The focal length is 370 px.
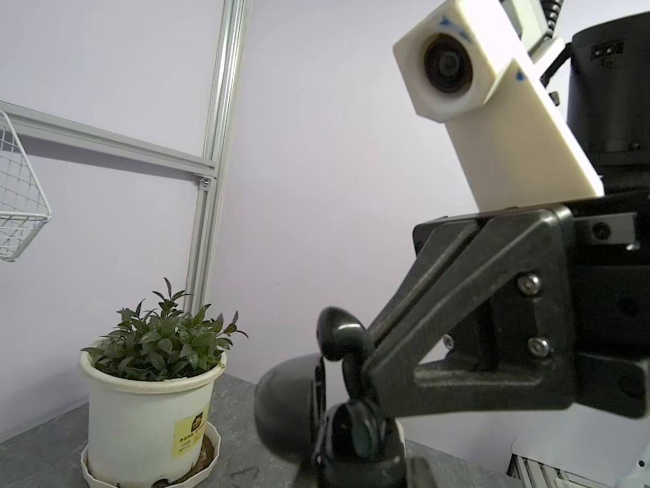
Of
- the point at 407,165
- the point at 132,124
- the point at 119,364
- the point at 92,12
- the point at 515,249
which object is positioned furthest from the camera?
the point at 407,165

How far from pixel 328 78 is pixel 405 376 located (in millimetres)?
745

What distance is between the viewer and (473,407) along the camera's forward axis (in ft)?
0.336

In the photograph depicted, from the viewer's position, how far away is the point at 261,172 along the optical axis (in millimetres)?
810

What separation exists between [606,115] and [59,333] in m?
0.697

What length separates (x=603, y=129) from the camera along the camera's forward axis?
0.473 ft

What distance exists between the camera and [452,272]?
107mm

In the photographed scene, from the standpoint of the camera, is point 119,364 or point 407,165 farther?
point 407,165

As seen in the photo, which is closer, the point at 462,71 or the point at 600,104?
the point at 462,71

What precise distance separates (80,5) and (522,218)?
2.054ft

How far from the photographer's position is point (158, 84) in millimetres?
670

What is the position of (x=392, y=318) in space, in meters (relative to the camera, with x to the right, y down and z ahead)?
(0.021, 0.022, 0.112)

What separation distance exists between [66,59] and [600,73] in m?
0.597

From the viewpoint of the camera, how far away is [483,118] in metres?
0.123

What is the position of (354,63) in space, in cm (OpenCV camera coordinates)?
(6.1, -32.6, 74.6)

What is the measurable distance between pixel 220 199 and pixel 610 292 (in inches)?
31.54

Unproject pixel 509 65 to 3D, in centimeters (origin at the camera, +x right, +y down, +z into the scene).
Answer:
(5.6, -5.0, 11.2)

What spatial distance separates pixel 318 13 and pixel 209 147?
33.2 centimetres

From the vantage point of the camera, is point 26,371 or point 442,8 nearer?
point 442,8

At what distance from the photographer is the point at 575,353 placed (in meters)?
0.104

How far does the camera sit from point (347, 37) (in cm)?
75.0

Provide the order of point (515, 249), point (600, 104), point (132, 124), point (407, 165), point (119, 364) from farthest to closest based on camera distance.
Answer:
point (407, 165) → point (132, 124) → point (119, 364) → point (600, 104) → point (515, 249)

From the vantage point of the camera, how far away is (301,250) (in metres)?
0.785
